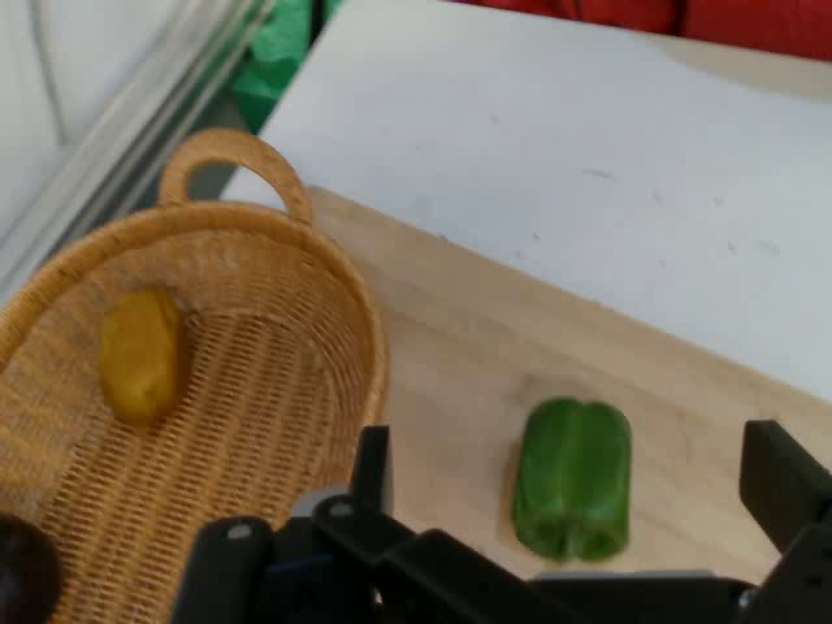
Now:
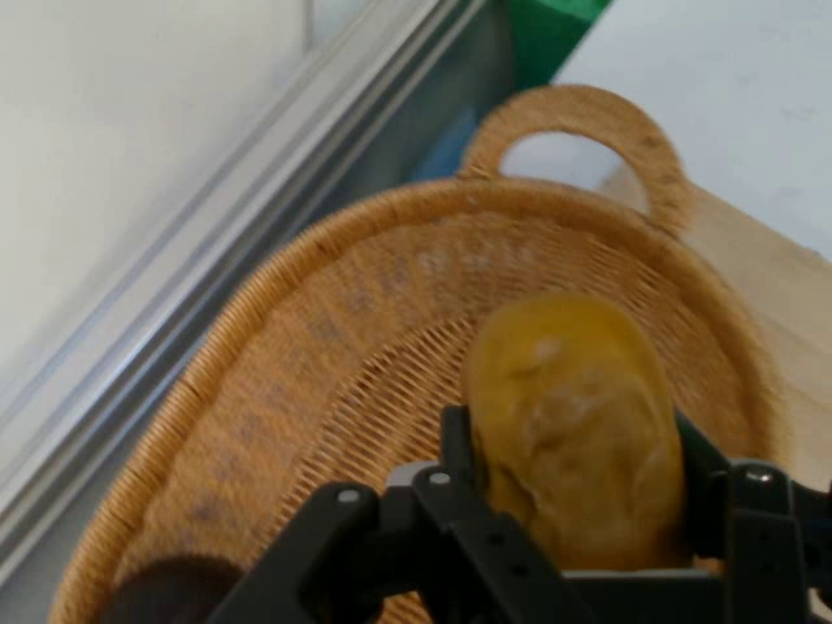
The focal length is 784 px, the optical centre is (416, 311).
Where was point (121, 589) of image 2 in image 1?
out of view
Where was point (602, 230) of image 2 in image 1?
[269, 230]
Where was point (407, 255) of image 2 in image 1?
[139, 274]
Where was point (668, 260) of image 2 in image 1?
[309, 241]
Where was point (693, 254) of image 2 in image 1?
[321, 233]
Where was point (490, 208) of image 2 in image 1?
[190, 228]
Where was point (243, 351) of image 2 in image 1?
[11, 361]
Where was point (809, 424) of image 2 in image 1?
[435, 342]
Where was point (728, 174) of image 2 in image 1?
[383, 190]
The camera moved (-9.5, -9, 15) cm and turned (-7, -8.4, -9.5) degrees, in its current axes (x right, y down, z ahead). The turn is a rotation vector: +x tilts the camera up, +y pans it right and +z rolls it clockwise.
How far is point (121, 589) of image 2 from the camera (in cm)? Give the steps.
Same point in image 1: out of view, so can't triangulate
Depth ≈ 34.0 cm
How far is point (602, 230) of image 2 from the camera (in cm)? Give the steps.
Same point in image 1: (269, 230)
Lens distortion: small
With the camera's turn undone = (269, 230) rotated by (7, 8.4, 9.5) degrees = (407, 120)
Disparity in x = 407 - 602 = -195 px
Pixels from centre = 407 - 416 = -9 px
Depth = (focal length × move right - pixels from centre × move ahead) / disparity = (784 × (-9.5) - (-9) × 15) / (-195) = (-7448 - (-135)) / (-195) = -7313 / (-195) = 37.5 cm
